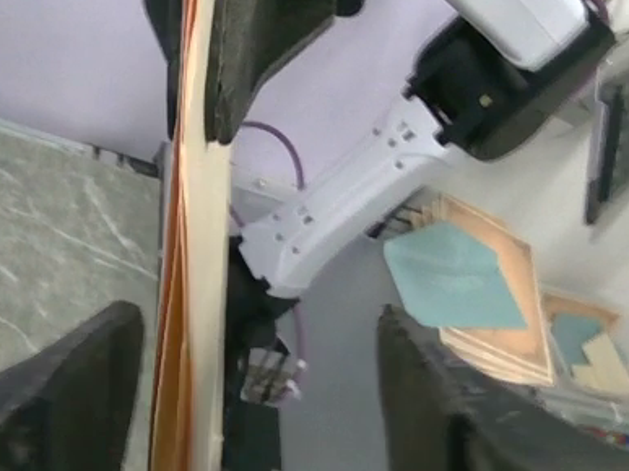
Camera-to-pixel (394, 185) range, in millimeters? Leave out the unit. 545
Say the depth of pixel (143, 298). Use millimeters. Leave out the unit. 711
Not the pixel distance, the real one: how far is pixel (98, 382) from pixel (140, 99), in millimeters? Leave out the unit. 742
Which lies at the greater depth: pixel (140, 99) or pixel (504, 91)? pixel (140, 99)
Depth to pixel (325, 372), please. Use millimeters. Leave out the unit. 771
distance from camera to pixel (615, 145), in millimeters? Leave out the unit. 721
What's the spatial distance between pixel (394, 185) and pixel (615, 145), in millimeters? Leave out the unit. 305
